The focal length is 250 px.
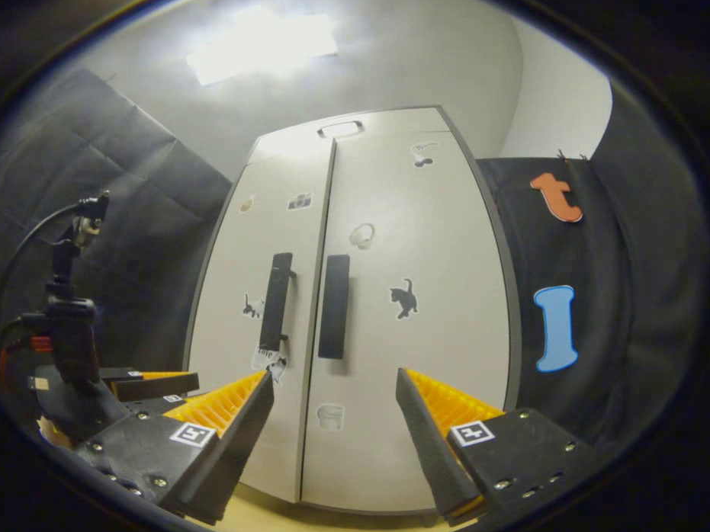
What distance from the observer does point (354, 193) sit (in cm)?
39.7

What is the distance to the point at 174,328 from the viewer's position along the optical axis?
2.141 ft

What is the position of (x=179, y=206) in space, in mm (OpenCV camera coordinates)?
(-700, -279, 773)

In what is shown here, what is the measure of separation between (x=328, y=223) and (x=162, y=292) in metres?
0.699

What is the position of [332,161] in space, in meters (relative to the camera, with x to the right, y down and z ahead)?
(-0.041, -0.239, 0.452)

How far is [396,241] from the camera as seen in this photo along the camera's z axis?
1.096ft

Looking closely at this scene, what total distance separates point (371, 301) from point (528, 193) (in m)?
0.892

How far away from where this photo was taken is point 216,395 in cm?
9.5

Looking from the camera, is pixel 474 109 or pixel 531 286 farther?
pixel 474 109

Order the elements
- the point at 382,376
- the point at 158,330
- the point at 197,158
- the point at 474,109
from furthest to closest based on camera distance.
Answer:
the point at 474,109 → the point at 197,158 → the point at 158,330 → the point at 382,376

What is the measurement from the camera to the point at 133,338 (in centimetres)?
49.0

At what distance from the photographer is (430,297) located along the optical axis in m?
0.286

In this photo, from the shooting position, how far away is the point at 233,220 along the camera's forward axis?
17.10 inches

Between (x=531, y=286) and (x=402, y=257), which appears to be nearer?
(x=402, y=257)

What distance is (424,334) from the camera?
0.879ft

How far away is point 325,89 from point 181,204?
1.353 m

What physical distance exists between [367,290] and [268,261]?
168mm

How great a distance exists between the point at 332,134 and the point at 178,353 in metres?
0.905

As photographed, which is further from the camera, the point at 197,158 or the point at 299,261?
the point at 197,158

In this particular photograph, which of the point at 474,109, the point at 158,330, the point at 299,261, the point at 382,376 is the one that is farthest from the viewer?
the point at 474,109

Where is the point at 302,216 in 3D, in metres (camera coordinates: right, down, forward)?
(-0.087, -0.095, 0.392)

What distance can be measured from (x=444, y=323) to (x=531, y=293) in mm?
560

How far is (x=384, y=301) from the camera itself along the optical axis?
299 millimetres
